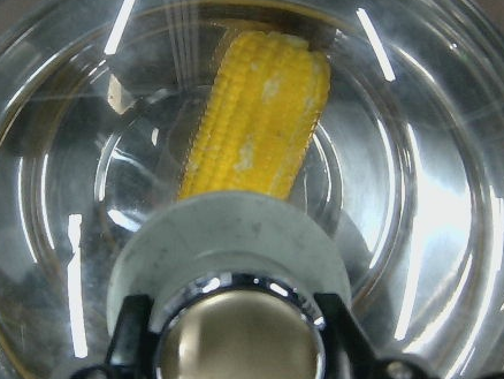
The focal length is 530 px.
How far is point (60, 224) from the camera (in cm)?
26.3
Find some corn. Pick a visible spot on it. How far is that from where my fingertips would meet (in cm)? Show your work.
Where the fingertips would meet: at (231, 326), depth ≈ 16.0 cm
Corn: at (264, 124), depth ≈ 22.9 cm
Forward = object depth − fingertip depth = 22.9 − 16.0 = 6.9 cm
Right of the fingertips ≈ 1.9 cm
Down from the fingertips ≈ -6.1 cm
Distance = √(forward² + right² + down²) = √(6.9² + 1.9² + (-6.1)²) = 9.4 cm
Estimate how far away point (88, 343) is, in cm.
25.1
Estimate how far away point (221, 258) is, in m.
0.139
